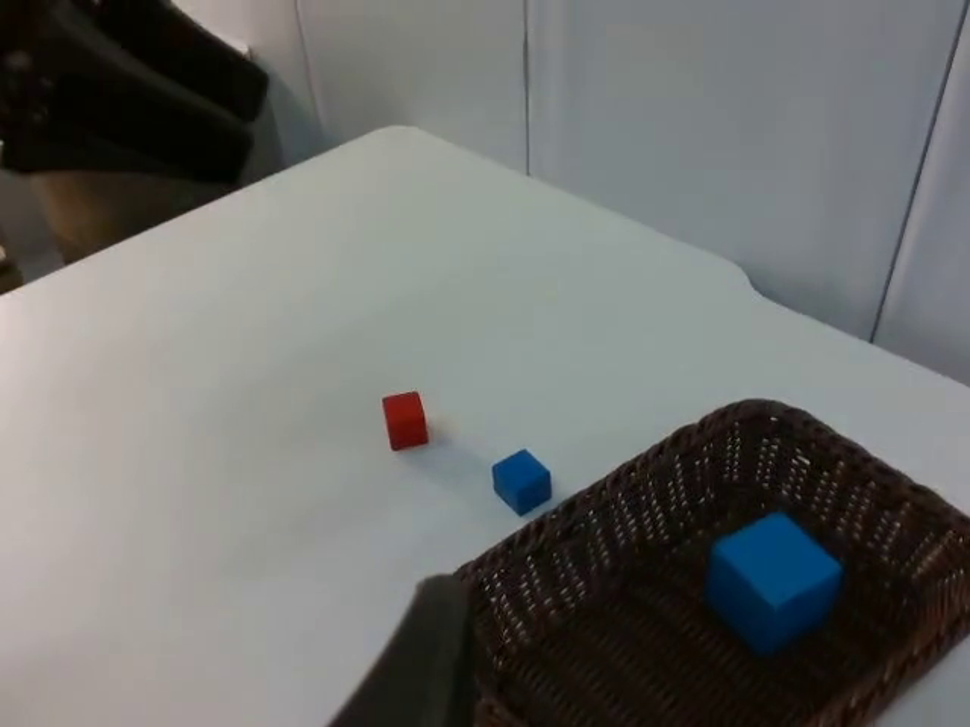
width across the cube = 7.1 cm.
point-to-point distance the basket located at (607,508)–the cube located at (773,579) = 10.2 cm.
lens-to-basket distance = 55.5 cm.
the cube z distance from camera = 50.5 cm.
